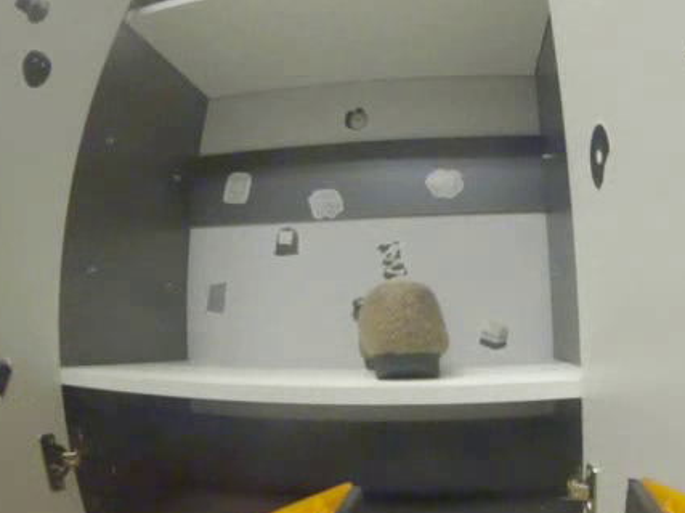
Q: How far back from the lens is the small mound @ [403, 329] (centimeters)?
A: 40.7 cm
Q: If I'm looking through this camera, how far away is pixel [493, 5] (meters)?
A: 0.504 m
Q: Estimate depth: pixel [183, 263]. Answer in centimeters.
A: 71.5 cm
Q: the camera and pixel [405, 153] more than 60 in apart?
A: No
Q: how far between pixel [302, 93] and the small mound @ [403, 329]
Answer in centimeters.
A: 48.3 cm
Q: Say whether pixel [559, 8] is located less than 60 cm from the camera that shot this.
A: Yes
